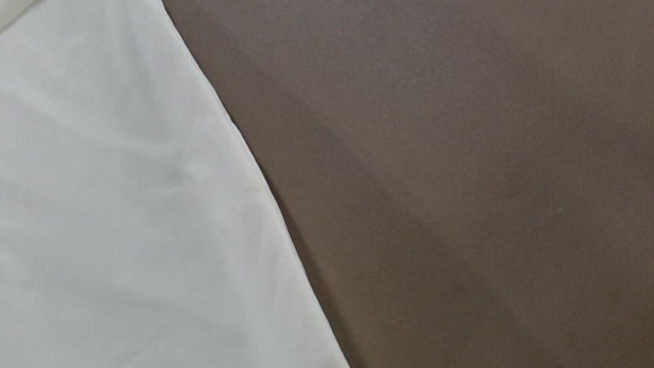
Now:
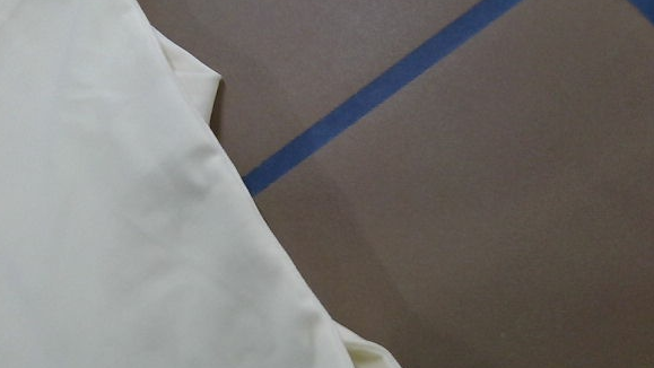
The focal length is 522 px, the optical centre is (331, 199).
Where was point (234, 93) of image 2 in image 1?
out of view
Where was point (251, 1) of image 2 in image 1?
out of view
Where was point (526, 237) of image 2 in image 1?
out of view
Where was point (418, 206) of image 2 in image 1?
out of view
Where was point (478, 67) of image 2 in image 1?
out of view
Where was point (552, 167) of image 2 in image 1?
out of view
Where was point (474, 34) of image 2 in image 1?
out of view
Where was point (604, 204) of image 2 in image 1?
out of view
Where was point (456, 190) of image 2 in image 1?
out of view
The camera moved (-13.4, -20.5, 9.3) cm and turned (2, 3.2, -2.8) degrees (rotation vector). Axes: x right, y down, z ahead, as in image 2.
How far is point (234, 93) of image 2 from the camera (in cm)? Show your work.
Match in image 1: out of view, so can't triangulate
Estimated depth ≈ 22.5 cm
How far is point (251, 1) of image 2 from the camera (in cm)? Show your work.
Match in image 1: out of view, so can't triangulate
Estimated depth ≈ 23.3 cm
